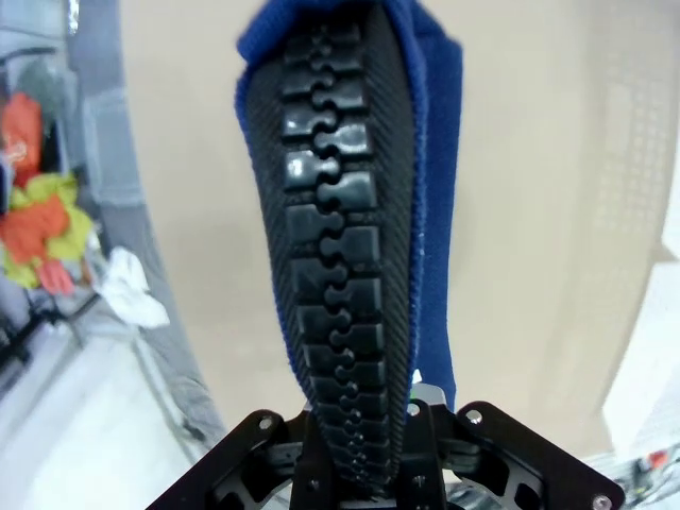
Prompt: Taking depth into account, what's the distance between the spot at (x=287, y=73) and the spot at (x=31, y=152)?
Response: 148.2cm

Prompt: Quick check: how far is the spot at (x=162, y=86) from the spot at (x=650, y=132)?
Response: 37.4cm

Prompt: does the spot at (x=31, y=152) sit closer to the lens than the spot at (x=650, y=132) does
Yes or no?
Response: No

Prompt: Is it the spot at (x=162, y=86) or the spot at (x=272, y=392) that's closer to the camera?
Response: The spot at (x=162, y=86)

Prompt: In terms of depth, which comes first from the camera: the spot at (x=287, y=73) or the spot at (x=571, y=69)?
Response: The spot at (x=287, y=73)

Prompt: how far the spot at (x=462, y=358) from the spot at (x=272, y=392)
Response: 18.4cm

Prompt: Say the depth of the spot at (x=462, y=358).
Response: 32.5cm

